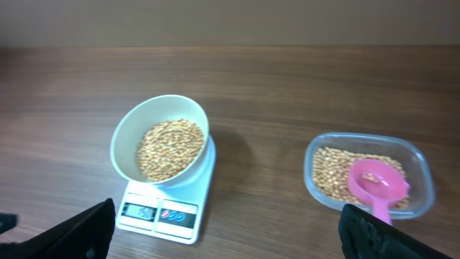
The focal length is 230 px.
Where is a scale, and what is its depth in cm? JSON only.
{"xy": [160, 212], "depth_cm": 40.3}
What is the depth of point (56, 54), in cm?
74.9
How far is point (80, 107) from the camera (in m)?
0.600
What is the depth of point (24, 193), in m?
0.492
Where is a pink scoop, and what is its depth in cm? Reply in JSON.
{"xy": [381, 194], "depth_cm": 32.2}
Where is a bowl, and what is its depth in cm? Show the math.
Position in the image: (163, 108)
Endpoints: (150, 183), (169, 95)
Apparent span = sqrt((169 - 150)^2 + (183 - 95)^2) = 90 px
Actual span ≈ 16.1 cm
Depth = focal length * actual span / apparent span = 230 * 16.1 / 90 = 41.1 cm
